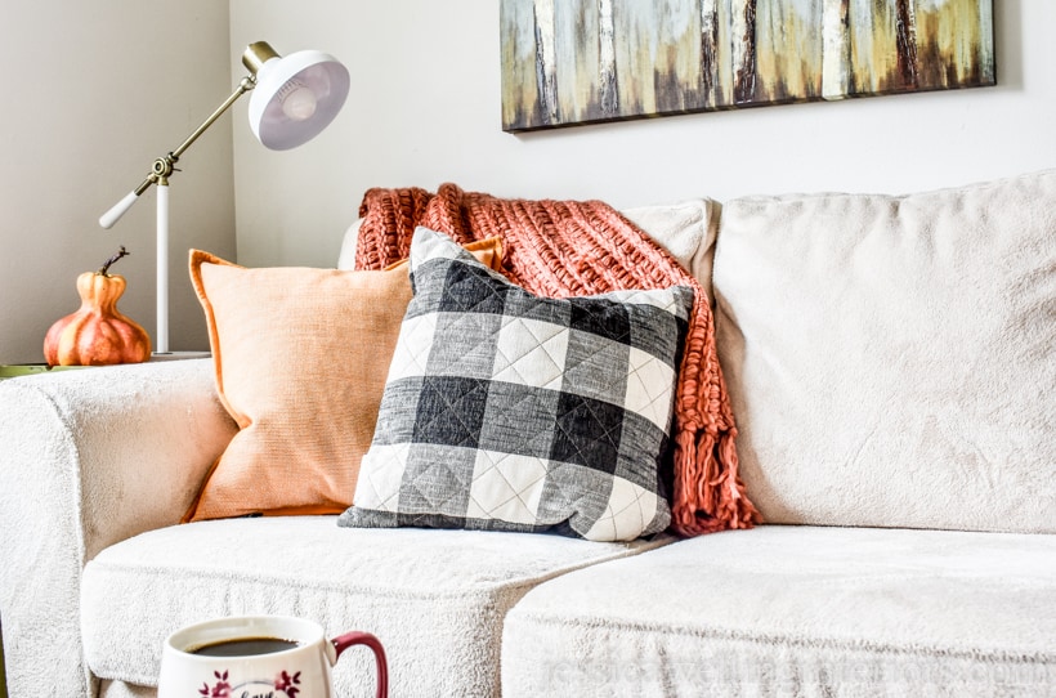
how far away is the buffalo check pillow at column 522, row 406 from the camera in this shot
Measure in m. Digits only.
2.2

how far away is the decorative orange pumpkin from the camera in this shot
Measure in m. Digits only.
2.6

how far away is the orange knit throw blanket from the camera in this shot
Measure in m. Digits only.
2.5

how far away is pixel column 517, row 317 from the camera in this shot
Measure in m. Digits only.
2.3

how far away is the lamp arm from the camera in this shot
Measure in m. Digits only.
2.8

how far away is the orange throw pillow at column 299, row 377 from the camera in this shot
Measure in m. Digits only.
2.4

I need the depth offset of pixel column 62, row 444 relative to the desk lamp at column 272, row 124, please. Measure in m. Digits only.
-0.5

